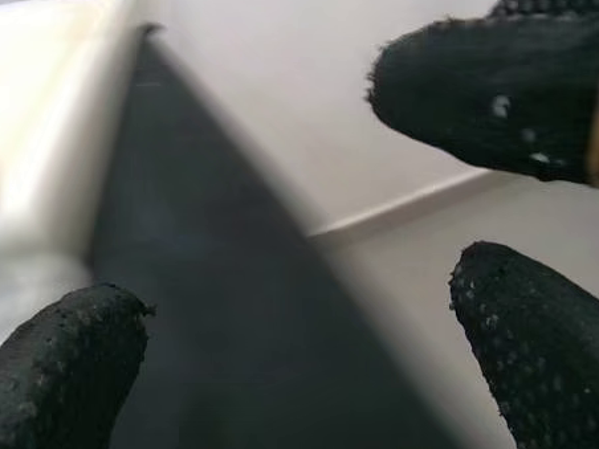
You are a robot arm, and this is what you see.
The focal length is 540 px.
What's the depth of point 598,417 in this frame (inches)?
Approximately 2.5 in
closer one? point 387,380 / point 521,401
Point 521,401
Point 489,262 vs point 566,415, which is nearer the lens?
Point 566,415
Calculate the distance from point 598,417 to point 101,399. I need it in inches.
Approximately 2.6 in
